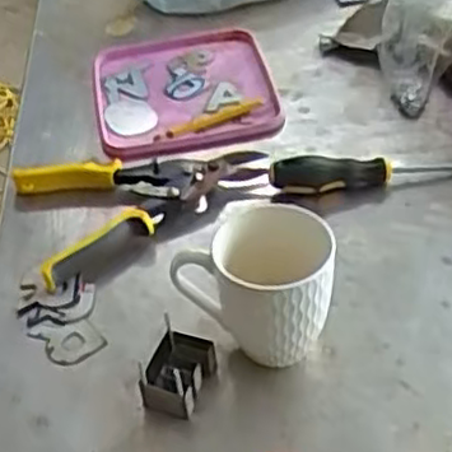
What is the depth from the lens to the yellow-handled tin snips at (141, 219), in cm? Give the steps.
Edge pixels: (43, 286), (266, 155)
Real span parallel to the image plane: about 23.7 cm
Span in pixels = sqrt((266 - 43)^2 + (286 - 155)^2) = 259 px
Focal length: about 840 px
Depth = focal length * real span / span in pixels = 840 * 23.7 / 259 = 76.9 cm
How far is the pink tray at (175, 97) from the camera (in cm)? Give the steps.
Edge pixels: (95, 114), (275, 84)
Real span parallel to the image plane: about 19.5 cm
Span in pixels = sqrt((275 - 95)^2 + (114 - 84)^2) = 182 px
Depth = focal length * real span / span in pixels = 840 * 19.5 / 182 = 90.0 cm
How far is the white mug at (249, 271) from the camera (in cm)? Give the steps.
Edge pixels: (183, 249), (301, 361)
Real span parallel to the image plane: about 12.0 cm
Span in pixels = sqrt((301 - 183)^2 + (361 - 249)^2) = 163 px
Depth = focal length * real span / span in pixels = 840 * 12.0 / 163 = 61.8 cm
